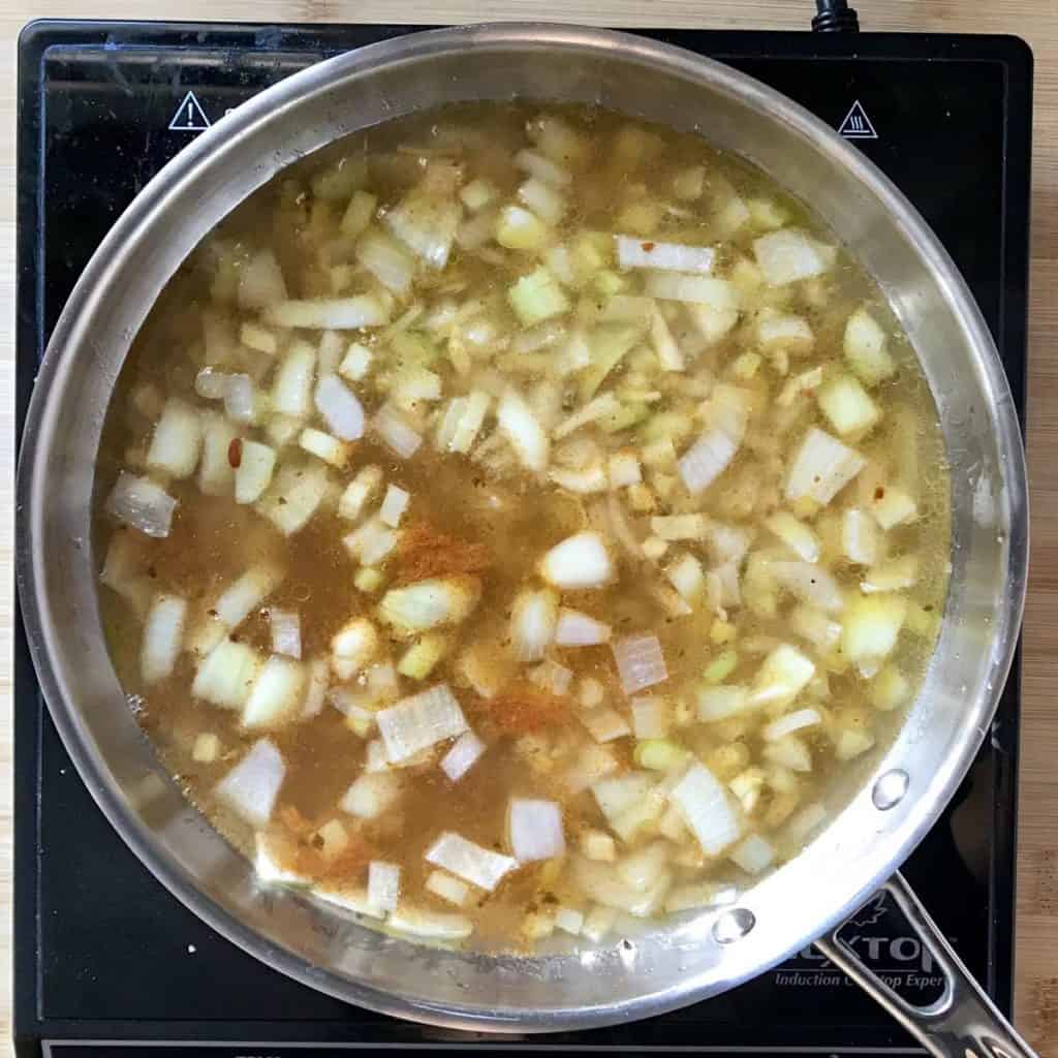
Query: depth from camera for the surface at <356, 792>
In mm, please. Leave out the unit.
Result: 491
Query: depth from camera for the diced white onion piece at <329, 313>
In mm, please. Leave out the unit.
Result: 481
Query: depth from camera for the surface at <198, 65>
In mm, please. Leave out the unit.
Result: 486
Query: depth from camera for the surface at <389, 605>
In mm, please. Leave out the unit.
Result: 487
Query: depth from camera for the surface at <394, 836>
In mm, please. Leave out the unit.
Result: 492
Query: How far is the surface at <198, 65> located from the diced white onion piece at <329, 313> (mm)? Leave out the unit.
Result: 76
